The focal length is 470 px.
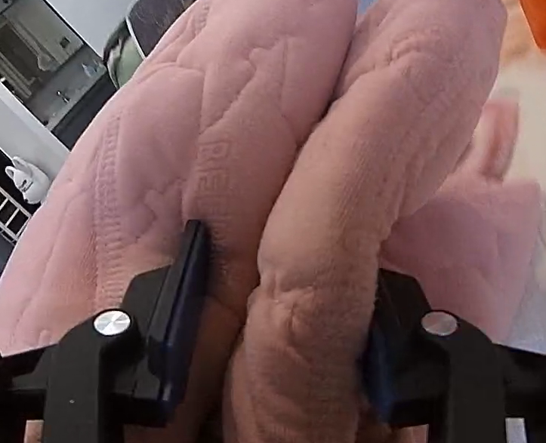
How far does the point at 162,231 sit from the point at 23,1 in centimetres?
399.9

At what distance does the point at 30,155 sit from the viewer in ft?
10.005

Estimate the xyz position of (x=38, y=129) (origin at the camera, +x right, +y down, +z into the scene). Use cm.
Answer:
(-159.2, -55.9, 282.1)

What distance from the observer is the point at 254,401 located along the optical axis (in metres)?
0.084

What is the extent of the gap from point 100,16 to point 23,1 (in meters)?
2.164

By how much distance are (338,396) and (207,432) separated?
0.035 m

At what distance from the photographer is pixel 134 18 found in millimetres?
1459

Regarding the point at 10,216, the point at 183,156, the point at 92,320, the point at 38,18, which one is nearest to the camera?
the point at 92,320

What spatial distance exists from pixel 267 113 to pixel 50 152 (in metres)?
3.227

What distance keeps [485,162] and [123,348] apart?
238mm

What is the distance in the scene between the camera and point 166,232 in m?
0.106

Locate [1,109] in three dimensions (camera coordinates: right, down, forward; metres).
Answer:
(-1.930, -0.700, 2.808)

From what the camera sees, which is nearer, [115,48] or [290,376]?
[290,376]

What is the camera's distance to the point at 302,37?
0.105 meters

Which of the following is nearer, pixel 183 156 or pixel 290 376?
pixel 290 376

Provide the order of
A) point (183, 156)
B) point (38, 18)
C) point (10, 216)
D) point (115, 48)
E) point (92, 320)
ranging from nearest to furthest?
1. point (92, 320)
2. point (183, 156)
3. point (115, 48)
4. point (38, 18)
5. point (10, 216)

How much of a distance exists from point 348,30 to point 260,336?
77 millimetres

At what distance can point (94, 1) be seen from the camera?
1.619 metres

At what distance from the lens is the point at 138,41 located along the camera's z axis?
4.861 feet

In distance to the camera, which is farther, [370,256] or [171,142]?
[171,142]

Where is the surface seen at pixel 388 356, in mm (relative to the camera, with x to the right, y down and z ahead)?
(20, 24, 77)

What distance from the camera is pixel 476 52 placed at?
9.0 cm

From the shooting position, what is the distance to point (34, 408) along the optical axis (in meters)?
0.070
